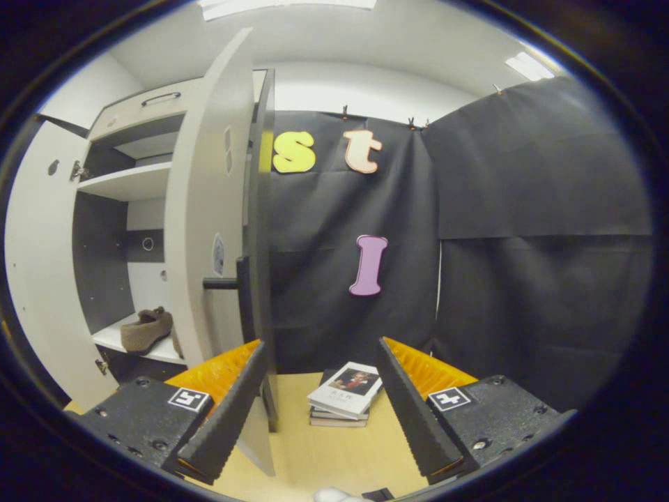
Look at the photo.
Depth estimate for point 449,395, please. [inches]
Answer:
2.6 inches.
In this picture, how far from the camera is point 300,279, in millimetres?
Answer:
914 millimetres.
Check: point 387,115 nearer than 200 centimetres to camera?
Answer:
Yep.
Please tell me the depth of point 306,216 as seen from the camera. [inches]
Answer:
36.5 inches.
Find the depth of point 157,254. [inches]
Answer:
21.8 inches.
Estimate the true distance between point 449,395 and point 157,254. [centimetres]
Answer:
78.9 centimetres.
